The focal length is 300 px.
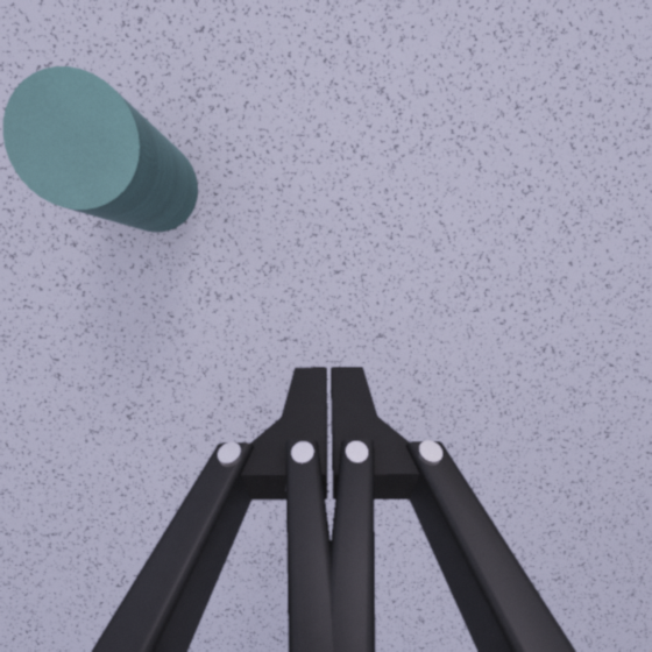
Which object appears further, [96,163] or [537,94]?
[537,94]

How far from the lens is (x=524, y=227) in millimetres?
144

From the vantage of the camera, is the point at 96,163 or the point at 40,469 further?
the point at 40,469

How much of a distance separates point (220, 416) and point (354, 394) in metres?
0.101

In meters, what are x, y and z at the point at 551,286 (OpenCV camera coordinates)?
(0.110, -0.019, 0.148)

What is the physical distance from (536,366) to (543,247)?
0.059 m

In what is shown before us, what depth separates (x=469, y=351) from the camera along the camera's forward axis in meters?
0.152

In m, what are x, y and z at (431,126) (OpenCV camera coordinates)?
(0.047, -0.089, 0.136)

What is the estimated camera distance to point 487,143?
0.138 meters

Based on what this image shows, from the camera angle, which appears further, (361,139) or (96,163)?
(361,139)

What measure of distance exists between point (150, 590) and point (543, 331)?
0.176 metres

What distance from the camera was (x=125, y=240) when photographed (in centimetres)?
14.0

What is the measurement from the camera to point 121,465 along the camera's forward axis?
6.15 inches

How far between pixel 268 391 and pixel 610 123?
202 millimetres

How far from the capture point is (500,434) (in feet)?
0.523

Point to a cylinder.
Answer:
(96, 151)

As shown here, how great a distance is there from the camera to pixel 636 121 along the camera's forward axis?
5.43 inches

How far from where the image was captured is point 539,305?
150mm
